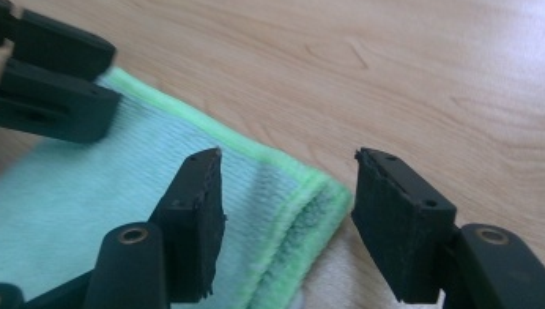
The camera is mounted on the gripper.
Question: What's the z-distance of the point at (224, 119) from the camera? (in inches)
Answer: 5.9 in

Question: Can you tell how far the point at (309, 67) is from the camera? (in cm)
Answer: 16.1 cm

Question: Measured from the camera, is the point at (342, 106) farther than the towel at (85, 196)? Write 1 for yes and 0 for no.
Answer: 1

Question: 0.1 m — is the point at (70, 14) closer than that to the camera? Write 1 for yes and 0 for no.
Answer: 0

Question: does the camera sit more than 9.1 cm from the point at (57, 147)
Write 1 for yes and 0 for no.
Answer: 1

